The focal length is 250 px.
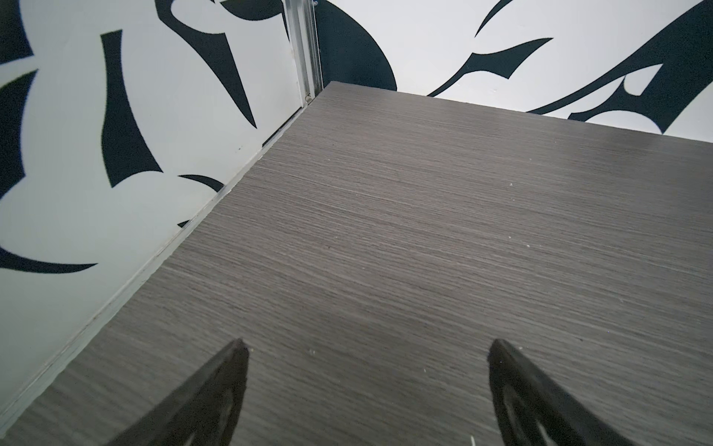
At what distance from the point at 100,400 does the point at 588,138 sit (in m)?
0.511

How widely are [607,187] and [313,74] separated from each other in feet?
1.446

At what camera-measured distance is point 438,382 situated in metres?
0.151

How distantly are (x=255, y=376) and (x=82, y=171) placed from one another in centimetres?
20.7

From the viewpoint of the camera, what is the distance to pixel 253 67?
34.2 cm

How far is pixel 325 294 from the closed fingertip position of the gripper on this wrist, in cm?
9.8

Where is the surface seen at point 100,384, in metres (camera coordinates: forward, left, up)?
(0.151, 0.161, -0.097)

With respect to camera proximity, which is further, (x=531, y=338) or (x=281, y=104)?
(x=281, y=104)

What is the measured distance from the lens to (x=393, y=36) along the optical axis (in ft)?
1.254

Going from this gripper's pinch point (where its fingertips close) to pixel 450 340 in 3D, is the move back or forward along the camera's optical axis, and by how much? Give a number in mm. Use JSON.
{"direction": "forward", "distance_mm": 72}

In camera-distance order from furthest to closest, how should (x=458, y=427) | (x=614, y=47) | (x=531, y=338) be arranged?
(x=614, y=47) > (x=531, y=338) > (x=458, y=427)

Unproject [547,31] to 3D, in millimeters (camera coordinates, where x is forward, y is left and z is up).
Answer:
(323, -235, 221)

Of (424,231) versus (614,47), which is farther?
(614,47)

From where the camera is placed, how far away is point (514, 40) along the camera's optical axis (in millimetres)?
339

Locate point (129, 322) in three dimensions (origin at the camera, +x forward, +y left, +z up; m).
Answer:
(0.174, 0.166, -0.071)

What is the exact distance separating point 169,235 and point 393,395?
27.8 centimetres

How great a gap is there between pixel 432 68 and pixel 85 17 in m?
0.384

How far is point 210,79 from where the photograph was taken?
0.285 m

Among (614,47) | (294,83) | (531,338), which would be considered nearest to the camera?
(531,338)

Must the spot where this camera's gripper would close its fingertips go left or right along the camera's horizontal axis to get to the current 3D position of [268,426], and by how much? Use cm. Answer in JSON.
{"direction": "left", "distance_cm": 5.3}

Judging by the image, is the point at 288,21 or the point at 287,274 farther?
the point at 288,21

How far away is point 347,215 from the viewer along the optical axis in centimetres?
23.9

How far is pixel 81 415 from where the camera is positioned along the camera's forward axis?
142 millimetres

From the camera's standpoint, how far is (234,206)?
0.799 ft

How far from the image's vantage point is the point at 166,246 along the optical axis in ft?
0.899

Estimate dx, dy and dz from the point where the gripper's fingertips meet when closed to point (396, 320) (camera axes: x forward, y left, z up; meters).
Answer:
(0.081, -0.022, -0.020)

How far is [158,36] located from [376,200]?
0.247 meters
